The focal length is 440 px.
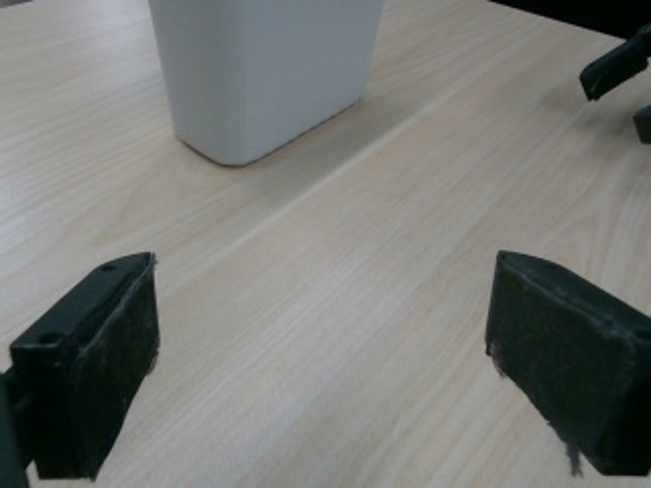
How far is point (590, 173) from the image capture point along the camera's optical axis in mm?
306

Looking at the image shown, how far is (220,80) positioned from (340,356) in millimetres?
149

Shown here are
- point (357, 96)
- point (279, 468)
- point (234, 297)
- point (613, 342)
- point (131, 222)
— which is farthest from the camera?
point (357, 96)

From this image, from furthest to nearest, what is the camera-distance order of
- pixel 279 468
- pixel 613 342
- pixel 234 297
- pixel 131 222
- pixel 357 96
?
pixel 357 96 > pixel 131 222 > pixel 234 297 > pixel 279 468 > pixel 613 342

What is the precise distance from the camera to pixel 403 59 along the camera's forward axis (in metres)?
0.402

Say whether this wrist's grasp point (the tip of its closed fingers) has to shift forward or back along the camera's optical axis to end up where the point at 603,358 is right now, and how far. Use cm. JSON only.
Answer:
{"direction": "back", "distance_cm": 4.4}

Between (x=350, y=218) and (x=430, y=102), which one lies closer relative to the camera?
(x=350, y=218)

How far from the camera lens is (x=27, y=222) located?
0.715 feet

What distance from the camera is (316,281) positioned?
21.5 cm

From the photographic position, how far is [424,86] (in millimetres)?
370

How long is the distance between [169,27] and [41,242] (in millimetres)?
127

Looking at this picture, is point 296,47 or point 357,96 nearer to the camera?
point 296,47

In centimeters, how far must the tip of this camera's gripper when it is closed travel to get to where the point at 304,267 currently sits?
10.7

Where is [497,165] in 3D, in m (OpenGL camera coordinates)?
(0.113, 0.052, -0.301)

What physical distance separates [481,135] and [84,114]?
0.279m

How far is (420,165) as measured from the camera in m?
0.290

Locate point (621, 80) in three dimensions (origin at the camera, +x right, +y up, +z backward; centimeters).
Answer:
(20.6, 11.4, -32.4)

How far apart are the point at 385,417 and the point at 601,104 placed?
34.1cm

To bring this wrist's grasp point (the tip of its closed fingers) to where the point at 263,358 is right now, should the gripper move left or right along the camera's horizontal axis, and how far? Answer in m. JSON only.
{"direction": "left", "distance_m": 0.026}

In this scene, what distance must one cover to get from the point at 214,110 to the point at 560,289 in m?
0.204

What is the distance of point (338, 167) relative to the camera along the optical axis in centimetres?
28.0

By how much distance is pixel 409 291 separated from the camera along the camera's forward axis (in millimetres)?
217

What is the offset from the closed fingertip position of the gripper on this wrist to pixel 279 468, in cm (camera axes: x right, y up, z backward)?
(-1.6, -7.2, -4.0)

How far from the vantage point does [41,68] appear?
331 millimetres

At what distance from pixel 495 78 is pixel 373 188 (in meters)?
0.205

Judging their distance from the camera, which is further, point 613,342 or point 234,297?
point 234,297

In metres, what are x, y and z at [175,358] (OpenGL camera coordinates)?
(-0.062, -0.047, -0.177)
